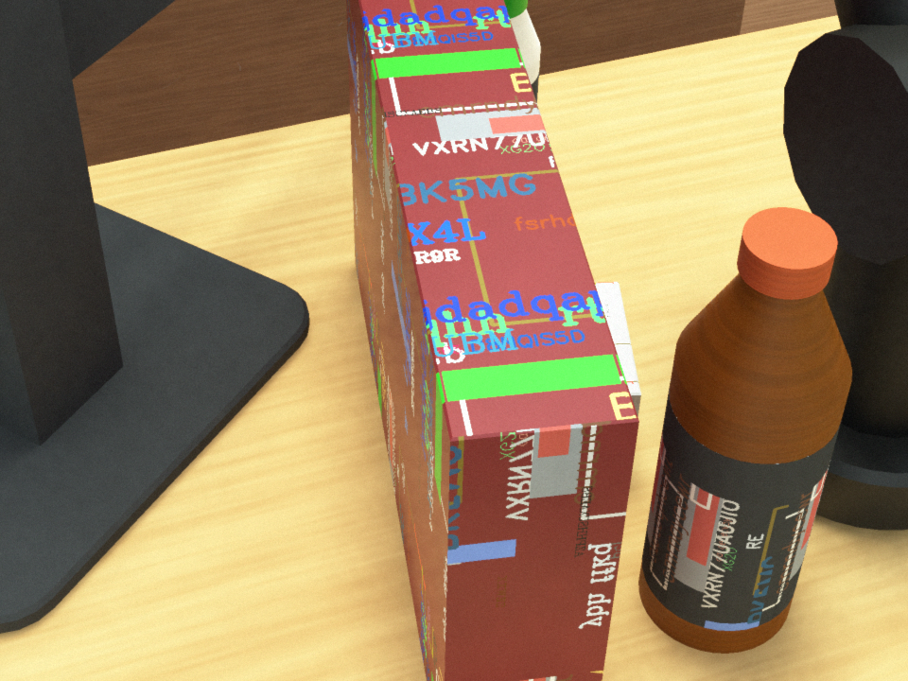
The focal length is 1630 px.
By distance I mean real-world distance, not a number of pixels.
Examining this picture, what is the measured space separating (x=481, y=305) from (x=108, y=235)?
1.087ft

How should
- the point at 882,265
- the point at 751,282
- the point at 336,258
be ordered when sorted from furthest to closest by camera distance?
1. the point at 336,258
2. the point at 882,265
3. the point at 751,282

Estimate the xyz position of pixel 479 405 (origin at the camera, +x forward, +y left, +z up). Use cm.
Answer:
(47.2, -0.7, -1.9)

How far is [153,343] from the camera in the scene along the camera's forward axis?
729 mm

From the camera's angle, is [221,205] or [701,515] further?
[221,205]

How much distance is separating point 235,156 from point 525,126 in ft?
1.010

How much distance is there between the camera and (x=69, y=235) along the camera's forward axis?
2.121 ft

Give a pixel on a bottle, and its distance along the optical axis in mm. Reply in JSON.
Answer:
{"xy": [746, 441], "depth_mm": 544}

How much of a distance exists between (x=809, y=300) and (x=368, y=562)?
22.4 centimetres

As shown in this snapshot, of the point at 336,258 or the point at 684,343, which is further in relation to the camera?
the point at 336,258

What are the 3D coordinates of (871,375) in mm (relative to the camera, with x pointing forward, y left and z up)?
(642, -164, -14)

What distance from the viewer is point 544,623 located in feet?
1.747

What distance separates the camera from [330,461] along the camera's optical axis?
69.4 centimetres

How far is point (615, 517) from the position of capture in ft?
1.637

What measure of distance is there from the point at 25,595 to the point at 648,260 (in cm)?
33.4

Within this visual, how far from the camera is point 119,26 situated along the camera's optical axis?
669mm

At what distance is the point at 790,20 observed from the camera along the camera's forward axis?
8.635 ft

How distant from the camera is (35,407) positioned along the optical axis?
67.0cm
